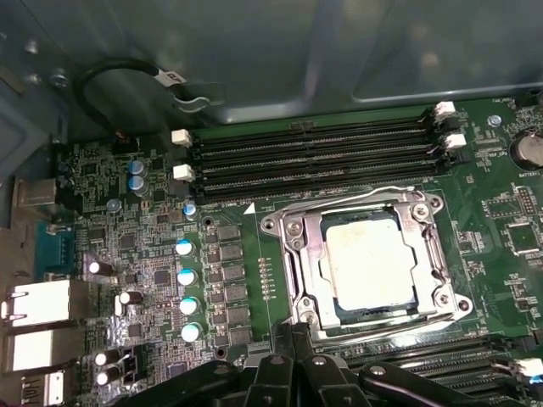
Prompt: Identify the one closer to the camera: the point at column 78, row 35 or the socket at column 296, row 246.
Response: the point at column 78, row 35

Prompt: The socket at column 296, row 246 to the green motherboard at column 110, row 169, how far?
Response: 11.3 cm

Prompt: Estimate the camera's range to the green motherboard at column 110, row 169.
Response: 18.9 cm

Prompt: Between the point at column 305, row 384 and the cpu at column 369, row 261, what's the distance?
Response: 8.5 cm

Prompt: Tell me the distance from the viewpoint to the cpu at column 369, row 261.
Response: 17.2 cm

